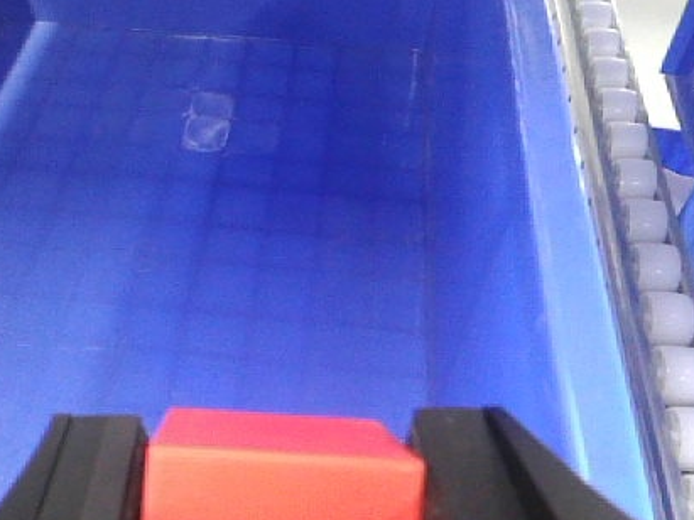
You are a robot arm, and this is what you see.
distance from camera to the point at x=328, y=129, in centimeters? Around 54.9 cm.
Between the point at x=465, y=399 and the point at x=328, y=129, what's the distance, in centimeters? Around 26.0 cm.
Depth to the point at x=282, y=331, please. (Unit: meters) Around 0.433 m.
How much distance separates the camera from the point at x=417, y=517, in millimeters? Around 100 mm.
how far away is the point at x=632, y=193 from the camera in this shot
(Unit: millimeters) Around 559 mm.
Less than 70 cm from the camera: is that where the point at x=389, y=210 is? Yes.
